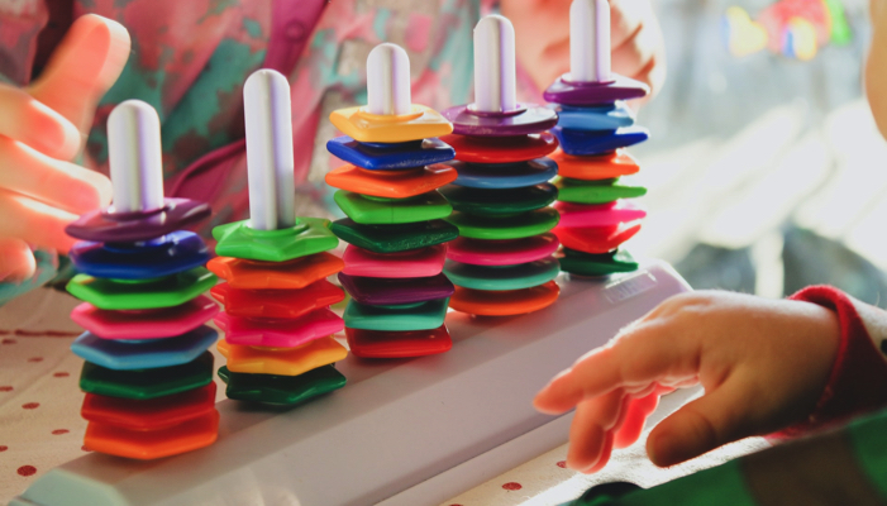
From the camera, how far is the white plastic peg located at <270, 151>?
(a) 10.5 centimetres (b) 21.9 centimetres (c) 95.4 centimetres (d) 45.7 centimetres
(d)
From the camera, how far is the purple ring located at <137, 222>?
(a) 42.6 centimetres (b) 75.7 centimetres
(a)
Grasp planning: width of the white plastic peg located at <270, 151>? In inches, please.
0.6 inches.
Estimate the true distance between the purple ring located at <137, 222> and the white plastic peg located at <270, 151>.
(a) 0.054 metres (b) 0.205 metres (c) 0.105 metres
(a)
